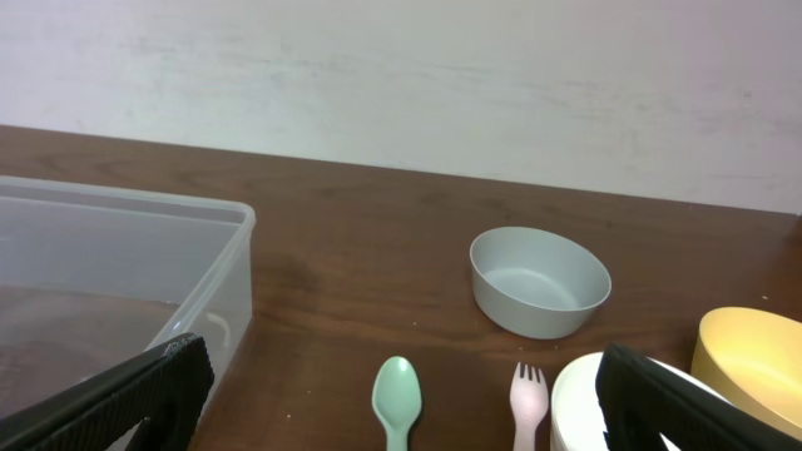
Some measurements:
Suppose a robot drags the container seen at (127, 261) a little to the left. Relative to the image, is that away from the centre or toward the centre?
away from the centre

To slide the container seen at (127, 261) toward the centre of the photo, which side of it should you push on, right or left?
left

